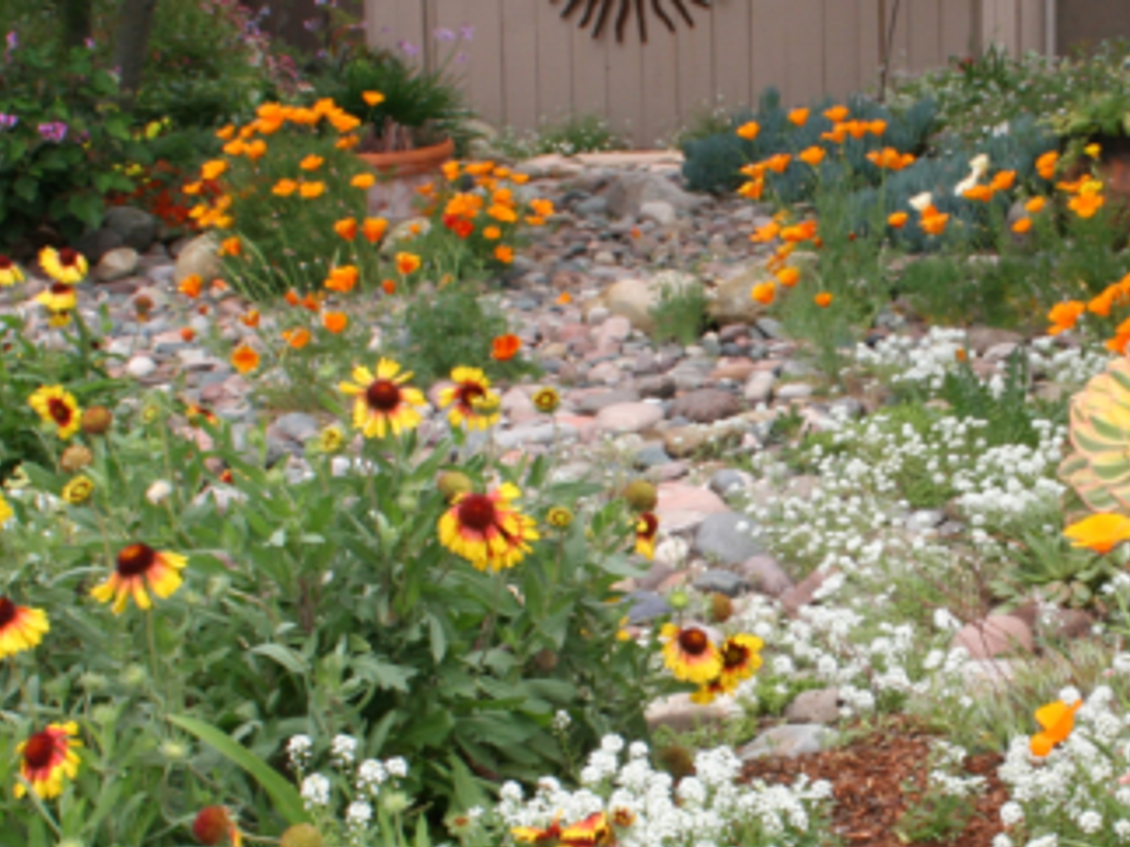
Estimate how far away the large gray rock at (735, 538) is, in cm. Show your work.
Edge pixels: (693, 544), (765, 544)
Actual size: about 20.9 cm
Size in pixels = 765 - 693 = 72 px
Focal length: about 1530 px
Depth = focal length * actual size / size in pixels = 1530 * 20.9 / 72 = 444.1 cm
